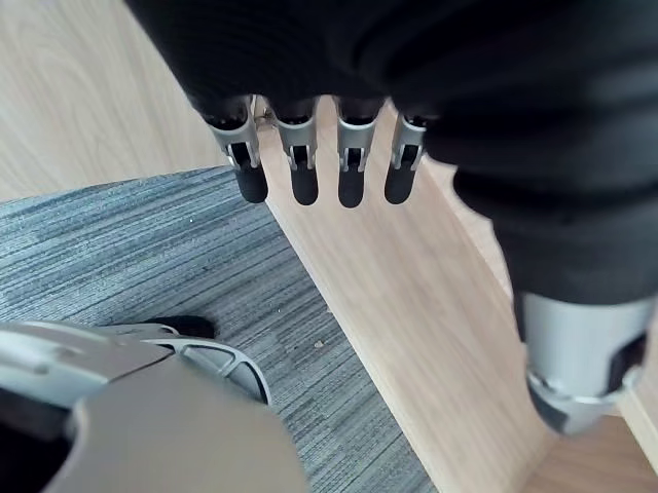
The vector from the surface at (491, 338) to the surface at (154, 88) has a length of 0.71 m.
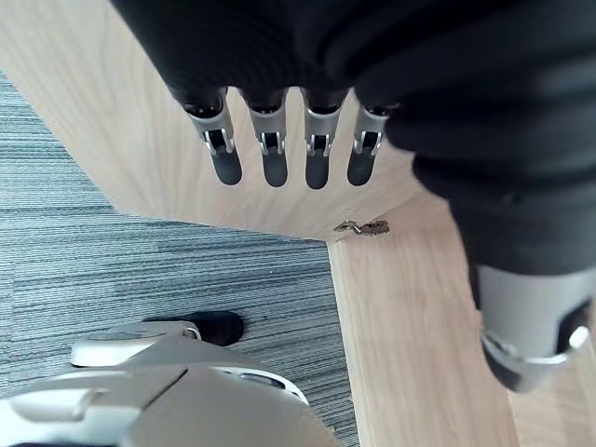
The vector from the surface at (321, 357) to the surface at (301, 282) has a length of 0.16 m.
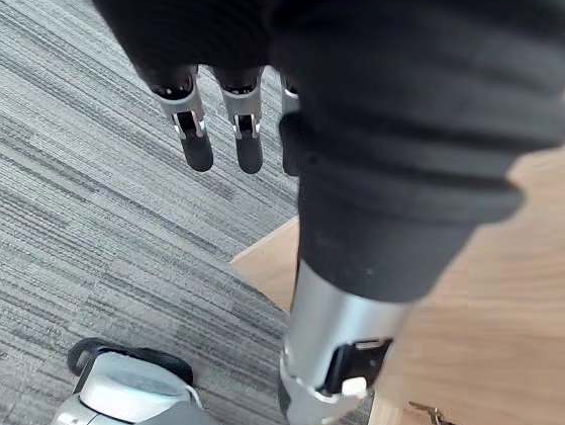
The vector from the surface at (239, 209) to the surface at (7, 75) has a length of 0.47 m.
